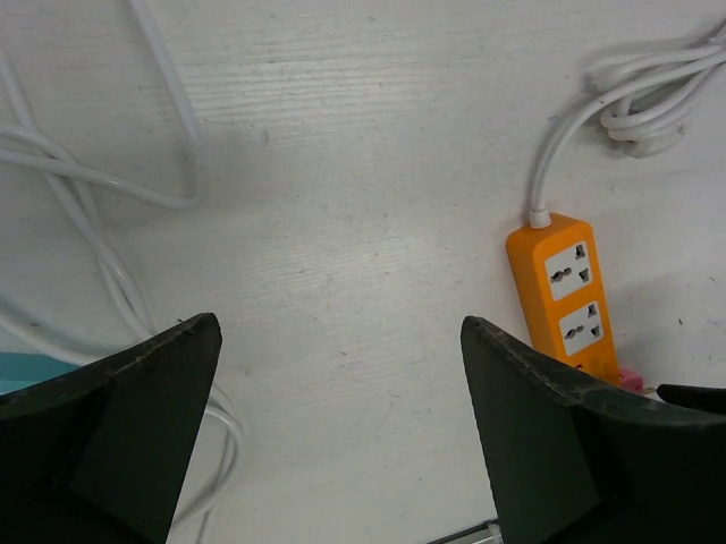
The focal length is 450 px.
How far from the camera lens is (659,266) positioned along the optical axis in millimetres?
369

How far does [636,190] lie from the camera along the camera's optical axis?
34.0 cm

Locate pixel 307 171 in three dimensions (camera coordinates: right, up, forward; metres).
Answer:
(-0.028, 0.063, 0.270)

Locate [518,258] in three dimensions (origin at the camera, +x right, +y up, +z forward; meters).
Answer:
(0.116, 0.012, 0.313)

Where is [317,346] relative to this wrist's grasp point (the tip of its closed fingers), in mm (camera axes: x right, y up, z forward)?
(-20, -31, 157)

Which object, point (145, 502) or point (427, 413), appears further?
point (427, 413)

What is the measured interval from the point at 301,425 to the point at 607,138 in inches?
11.97

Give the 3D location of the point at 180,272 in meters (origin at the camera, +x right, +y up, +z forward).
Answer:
(-0.104, 0.002, 0.267)

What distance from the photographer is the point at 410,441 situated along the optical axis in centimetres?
35.2

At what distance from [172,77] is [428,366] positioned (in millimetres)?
252

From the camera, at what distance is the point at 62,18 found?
0.711 feet

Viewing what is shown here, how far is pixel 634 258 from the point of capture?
35.9cm

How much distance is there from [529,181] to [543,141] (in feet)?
0.095

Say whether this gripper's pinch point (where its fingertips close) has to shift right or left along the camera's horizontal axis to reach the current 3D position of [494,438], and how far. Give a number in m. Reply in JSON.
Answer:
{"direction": "right", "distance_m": 0.042}

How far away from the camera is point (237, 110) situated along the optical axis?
25.0 cm

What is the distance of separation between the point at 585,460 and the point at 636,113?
28.8cm

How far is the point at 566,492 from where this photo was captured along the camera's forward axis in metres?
0.076

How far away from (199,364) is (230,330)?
0.517 ft

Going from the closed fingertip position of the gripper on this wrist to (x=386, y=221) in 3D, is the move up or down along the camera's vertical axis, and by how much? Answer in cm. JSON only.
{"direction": "up", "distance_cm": 5.3}

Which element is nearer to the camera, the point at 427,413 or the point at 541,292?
the point at 541,292

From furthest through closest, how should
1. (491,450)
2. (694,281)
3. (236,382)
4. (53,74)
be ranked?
1. (694,281)
2. (236,382)
3. (53,74)
4. (491,450)

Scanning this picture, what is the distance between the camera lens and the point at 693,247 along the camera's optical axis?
37.4 cm

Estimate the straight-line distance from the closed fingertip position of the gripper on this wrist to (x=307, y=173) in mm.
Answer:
146

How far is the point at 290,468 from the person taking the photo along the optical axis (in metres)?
0.329

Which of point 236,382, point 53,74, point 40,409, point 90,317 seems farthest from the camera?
point 236,382

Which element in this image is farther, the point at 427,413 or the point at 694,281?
the point at 694,281

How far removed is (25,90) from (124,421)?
8.45 inches
